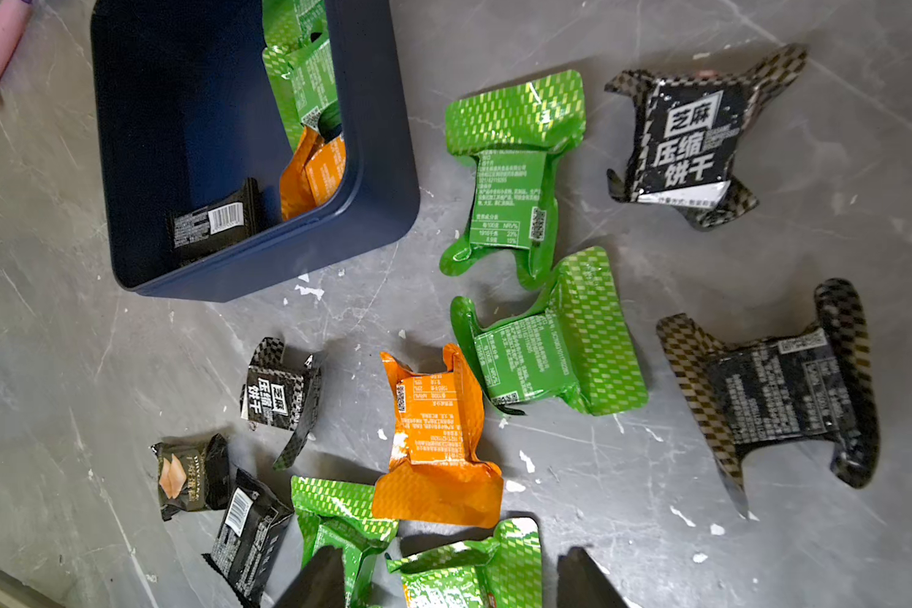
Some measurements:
**Question:** lateral/vertical alignment correction for the green cookie packet at [469, 582]
Round it.
**Answer:** right: 1cm, then down: 10cm

**Question:** How far in front of the tool tip does the green cookie packet at [469, 582] sit along the gripper's pointing direction, ignoring sideways offset? Round it.
**Answer:** 6cm

**Question:** How far past the fingertips, in the pointing direction, is the black packet at [241, 556]? Round it.
**Answer:** 11cm

**Question:** What side-to-side motion aligns the claw with the black packet at [241, 556]? Round it.
**Answer:** left: 13cm

